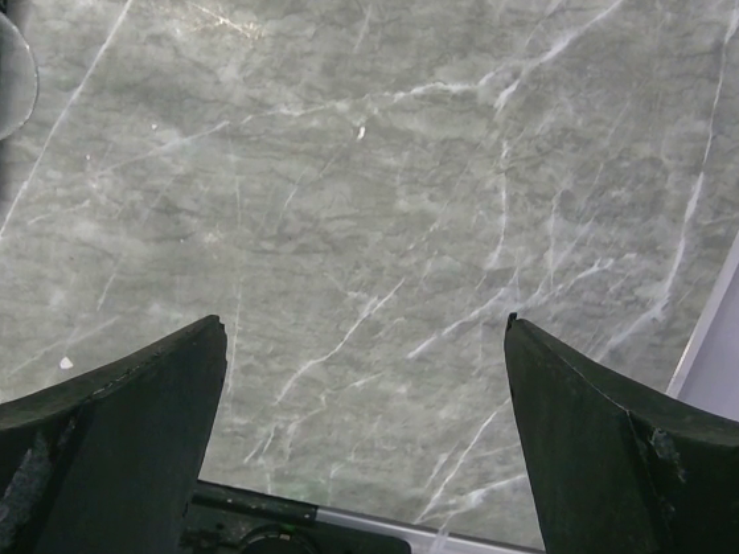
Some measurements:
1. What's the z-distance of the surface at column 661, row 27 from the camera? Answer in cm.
~30.3 centimetres
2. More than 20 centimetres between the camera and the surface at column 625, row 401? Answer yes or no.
No
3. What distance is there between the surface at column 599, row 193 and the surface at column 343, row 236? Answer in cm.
~17.0 centimetres
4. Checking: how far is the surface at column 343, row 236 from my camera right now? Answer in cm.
~34.4 centimetres
